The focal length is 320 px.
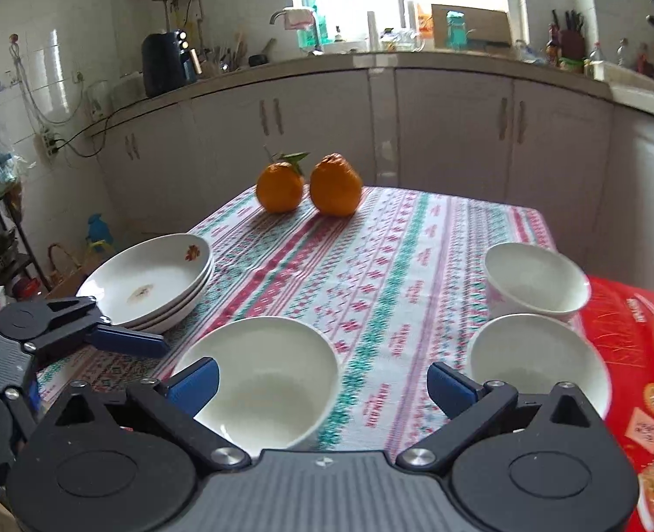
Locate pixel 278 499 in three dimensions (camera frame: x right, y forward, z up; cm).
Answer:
(-0.8, 4.1, -3.6)

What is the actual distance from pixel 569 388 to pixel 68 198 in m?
2.045

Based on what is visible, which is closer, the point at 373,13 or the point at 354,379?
the point at 354,379

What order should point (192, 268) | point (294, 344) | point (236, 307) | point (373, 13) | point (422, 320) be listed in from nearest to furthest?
1. point (294, 344)
2. point (422, 320)
3. point (236, 307)
4. point (192, 268)
5. point (373, 13)

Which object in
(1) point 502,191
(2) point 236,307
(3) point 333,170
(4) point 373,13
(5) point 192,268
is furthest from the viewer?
(4) point 373,13

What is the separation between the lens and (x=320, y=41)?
1.203 meters

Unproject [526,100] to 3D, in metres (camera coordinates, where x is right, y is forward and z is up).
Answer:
(0.621, 0.774, 0.528)

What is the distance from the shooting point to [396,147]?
103.0cm

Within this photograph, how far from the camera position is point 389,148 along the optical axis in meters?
1.042

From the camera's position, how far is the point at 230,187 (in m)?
1.343

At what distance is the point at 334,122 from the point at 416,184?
355 millimetres

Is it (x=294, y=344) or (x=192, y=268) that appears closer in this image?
(x=294, y=344)

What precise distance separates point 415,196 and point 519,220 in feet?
0.607

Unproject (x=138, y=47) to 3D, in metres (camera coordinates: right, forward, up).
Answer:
(-1.162, 1.418, 1.394)

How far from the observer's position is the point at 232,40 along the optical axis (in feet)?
4.442

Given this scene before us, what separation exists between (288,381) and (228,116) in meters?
1.203

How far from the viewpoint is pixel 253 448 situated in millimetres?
194

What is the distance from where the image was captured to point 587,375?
0.163m

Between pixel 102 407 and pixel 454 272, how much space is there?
0.351 metres

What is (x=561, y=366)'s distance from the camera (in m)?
0.186

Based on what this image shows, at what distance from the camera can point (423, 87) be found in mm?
884

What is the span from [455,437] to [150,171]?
1745 mm
